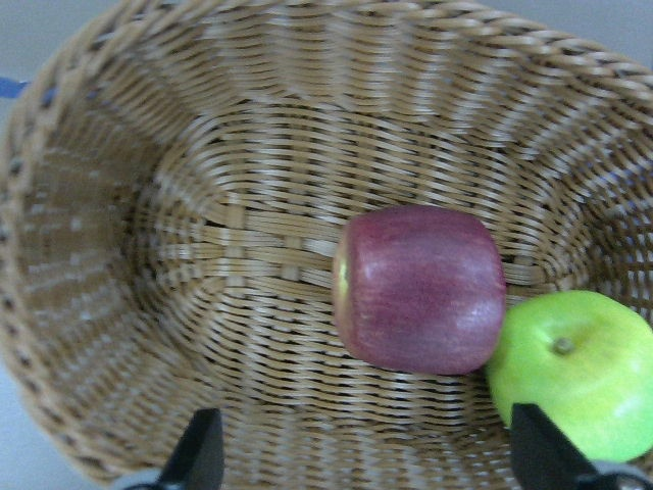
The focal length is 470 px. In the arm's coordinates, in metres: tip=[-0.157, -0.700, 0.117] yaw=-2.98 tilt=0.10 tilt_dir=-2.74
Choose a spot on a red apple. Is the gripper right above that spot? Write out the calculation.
Red apple: pixel (420, 290)
Where the gripper would land: (330, 331)
Offset right in the image ~ 0.033 m
Offset up in the image ~ 0.033 m
Image right, in the arm's axes = (cos(yaw), sin(yaw)) = (cos(-2.98), sin(-2.98)) = (-0.987, -0.161)
Image up, in the arm's axes = (-sin(yaw), cos(yaw)) = (0.161, -0.987)
Move = offset right * image right + offset up * image up = 0.033 * (-0.987, -0.161) + 0.033 * (0.161, -0.987) = (-0.027, -0.038) m
Goal = tip + move = (-0.157, -0.700) + (-0.027, -0.038) = (-0.184, -0.738) m
Length of the move = sqrt((-0.027)**2 + (-0.038)**2) = 0.047 m
Lined up (within 0.02 m)? 0.047 >= 0.02, so no
